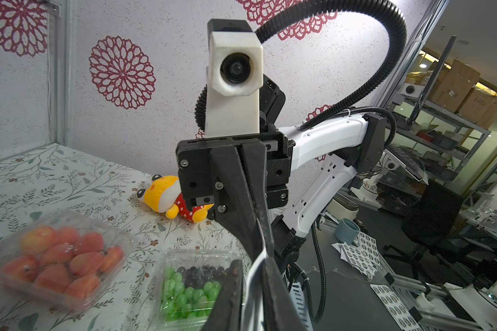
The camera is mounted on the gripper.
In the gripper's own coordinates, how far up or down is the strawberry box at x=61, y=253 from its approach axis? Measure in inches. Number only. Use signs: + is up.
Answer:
-7.2
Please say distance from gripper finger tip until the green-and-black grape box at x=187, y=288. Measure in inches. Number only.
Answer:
13.4
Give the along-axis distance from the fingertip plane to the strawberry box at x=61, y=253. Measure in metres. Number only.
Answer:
0.153
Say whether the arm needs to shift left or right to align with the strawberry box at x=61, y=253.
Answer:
left
